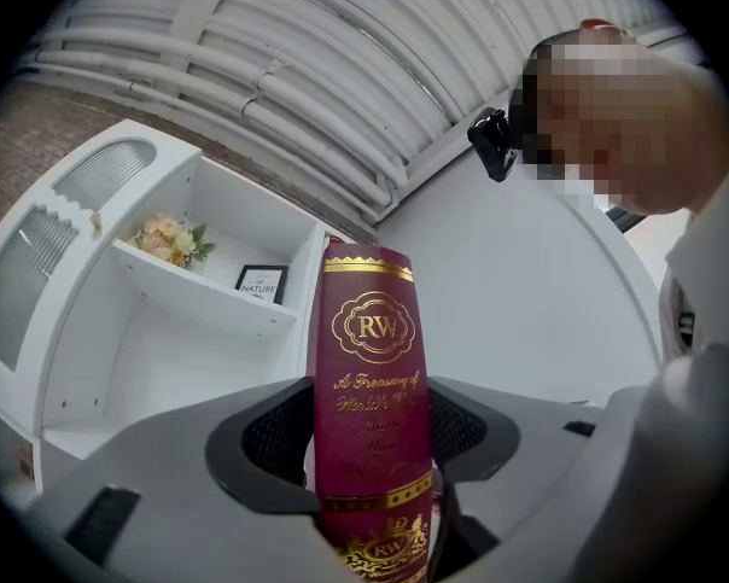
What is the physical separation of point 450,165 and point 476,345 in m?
1.194

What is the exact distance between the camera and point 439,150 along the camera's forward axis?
974 mm

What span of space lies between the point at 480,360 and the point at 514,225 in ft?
1.993

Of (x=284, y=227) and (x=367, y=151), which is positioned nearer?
(x=284, y=227)

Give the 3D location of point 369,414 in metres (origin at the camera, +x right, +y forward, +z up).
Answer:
(0.003, 0.079, -0.060)

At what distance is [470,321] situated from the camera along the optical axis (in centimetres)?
69.8

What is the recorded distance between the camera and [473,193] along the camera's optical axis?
0.863 m

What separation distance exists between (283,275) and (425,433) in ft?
1.758

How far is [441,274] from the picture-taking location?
88.0 centimetres

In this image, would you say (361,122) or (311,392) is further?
(361,122)

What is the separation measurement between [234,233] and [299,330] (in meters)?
0.453

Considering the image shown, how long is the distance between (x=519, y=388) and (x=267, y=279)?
2.973 feet

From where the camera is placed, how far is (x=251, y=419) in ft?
0.178

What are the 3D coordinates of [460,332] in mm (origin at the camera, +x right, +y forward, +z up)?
(407, 714, -176)

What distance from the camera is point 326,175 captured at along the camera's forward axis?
985 millimetres

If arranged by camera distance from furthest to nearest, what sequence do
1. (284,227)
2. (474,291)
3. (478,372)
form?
(474,291) → (478,372) → (284,227)

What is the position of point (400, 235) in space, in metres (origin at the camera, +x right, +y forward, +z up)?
(0.249, 1.223, 0.387)

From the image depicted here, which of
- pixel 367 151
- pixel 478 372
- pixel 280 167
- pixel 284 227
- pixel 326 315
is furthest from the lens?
pixel 280 167

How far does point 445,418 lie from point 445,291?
2.735 ft

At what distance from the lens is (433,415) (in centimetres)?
9.0

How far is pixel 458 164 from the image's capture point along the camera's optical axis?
1.013 m

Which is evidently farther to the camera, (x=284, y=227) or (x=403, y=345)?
(x=284, y=227)

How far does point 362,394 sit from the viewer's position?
8.2 centimetres
